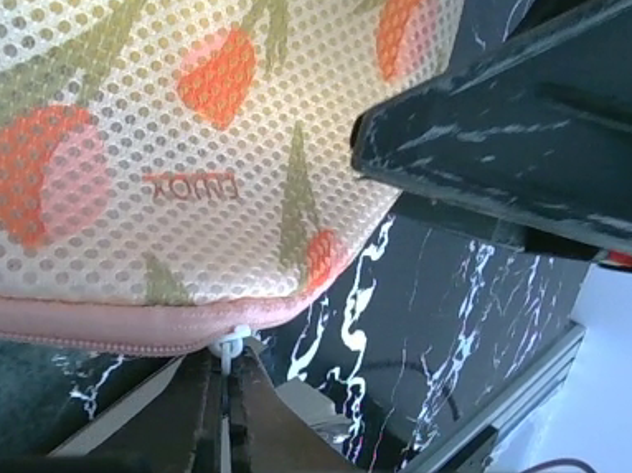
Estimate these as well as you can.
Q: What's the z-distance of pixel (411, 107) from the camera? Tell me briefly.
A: Roughly 12.2 centimeters from the viewpoint.
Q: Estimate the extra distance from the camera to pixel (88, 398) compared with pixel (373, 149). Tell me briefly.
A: Roughly 9.5 centimeters farther from the camera.
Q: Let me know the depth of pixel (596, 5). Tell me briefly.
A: Somewhere near 12.4 centimeters.
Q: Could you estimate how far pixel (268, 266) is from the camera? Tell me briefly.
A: Roughly 12.9 centimeters.
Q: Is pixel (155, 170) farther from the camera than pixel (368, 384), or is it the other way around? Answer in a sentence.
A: Pixel (368, 384), it's more distant.
